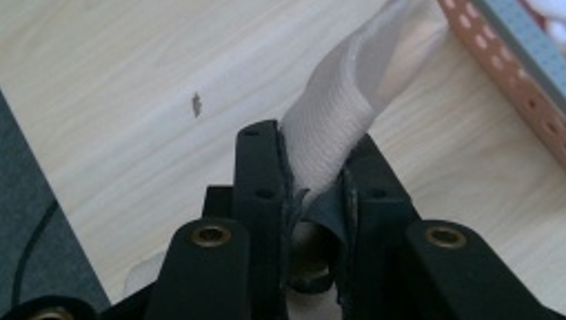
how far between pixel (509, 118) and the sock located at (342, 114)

about 23.0 cm

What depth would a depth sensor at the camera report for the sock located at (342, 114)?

about 9.8 cm

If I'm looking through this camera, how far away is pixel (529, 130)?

about 29.0 cm

